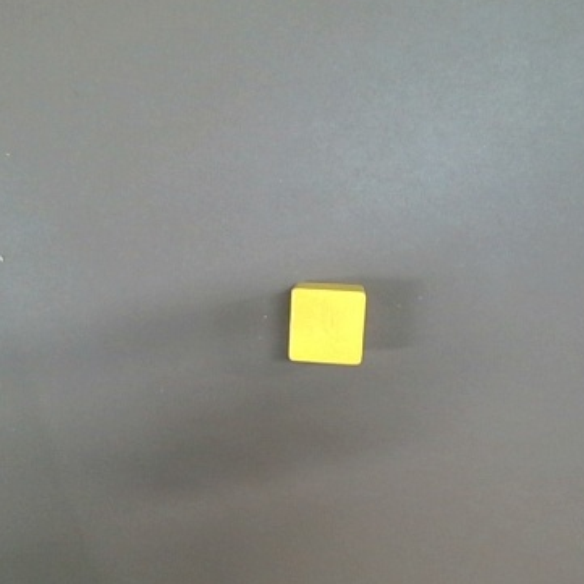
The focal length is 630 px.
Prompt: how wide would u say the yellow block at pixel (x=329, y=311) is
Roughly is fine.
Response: about 5 centimetres

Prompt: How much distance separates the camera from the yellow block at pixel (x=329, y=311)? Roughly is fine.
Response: about 43 centimetres

